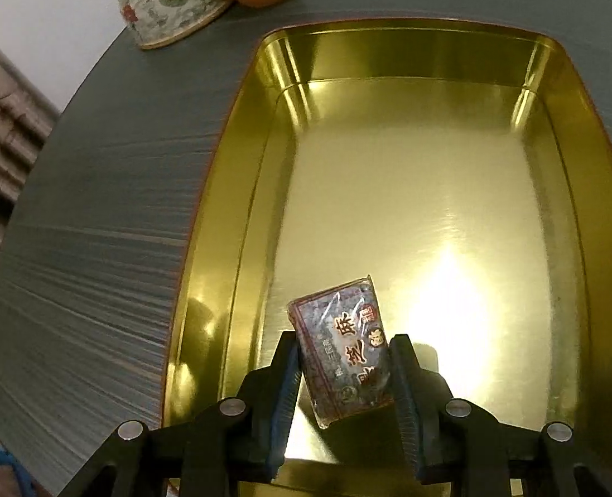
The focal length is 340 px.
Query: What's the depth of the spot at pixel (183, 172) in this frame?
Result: approximately 0.213 meters
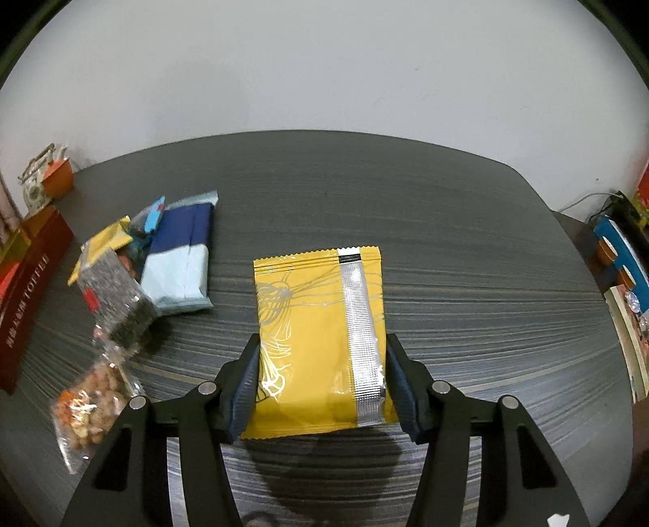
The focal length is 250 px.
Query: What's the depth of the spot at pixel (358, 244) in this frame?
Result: approximately 0.201 meters
